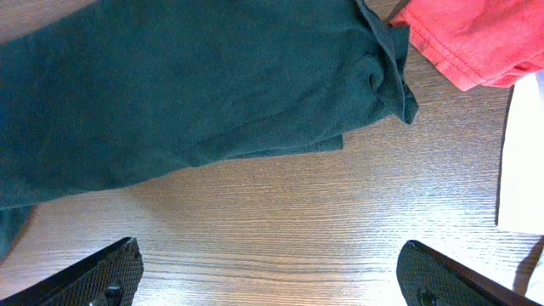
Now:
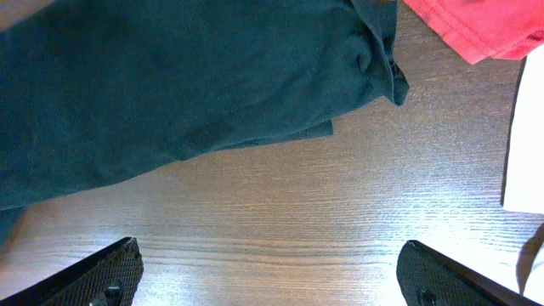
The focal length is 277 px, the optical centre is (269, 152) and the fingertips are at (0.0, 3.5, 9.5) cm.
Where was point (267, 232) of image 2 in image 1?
[268, 248]
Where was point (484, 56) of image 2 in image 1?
[475, 84]
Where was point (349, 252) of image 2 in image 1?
[349, 269]
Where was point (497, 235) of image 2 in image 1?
[493, 253]
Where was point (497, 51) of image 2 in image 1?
[487, 79]
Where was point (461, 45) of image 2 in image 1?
[453, 73]
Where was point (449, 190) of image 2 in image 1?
[445, 209]
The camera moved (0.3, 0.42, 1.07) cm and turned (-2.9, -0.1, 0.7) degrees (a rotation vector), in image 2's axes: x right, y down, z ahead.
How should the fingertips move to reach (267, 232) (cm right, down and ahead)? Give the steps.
In image 1: (268, 248)
Lens distortion: small
Corrected for the turn = (268, 248) rotated by (2.9, 0.1, -0.7) degrees = (270, 233)
Parallax in x = 270 - 267 = 3 px, too small to triangulate
Estimated depth ≈ 28.4 cm
Right of the camera = (x - centre x) * depth / focal length = (267 - 269) * 28.4 / 277 = -0.2 cm
Down from the camera = (y - centre y) * depth / focal length = (232 - 152) * 28.4 / 277 = 8.2 cm
Offset = (right, down, depth) - fingertips = (-0.2, 8.2, 28.4) - (0.0, 3.5, 9.5) = (-0.2, 4.7, 18.9) cm
Would the fingertips close on that exact spot? no
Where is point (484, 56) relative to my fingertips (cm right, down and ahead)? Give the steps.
In image 1: (475, 84)
Lens distortion: small
Corrected for the turn = (475, 84) rotated by (2.9, 0.1, -0.7) degrees = (478, 66)
Parallax in y = 66 - 56 = 10 px
Pixels from centre = 66 - 152 = -86 px
Depth = (focal length * move down - pixels from centre * move ahead) / parallax = (277 * 0.42 - (-86) * 1.07) / 10 = (116.34 - (-92.02)) / 10 = 208.36 / 10 = 20.8 cm
Right of the camera ≈ 16.4 cm
Down from the camera ≈ -7.3 cm
Offset = (right, down, depth) - fingertips = (16.4, -7.3, 20.8) - (0.0, 3.5, 9.5) = (16.4, -10.8, 11.3) cm
Would the fingertips close on that exact spot? no
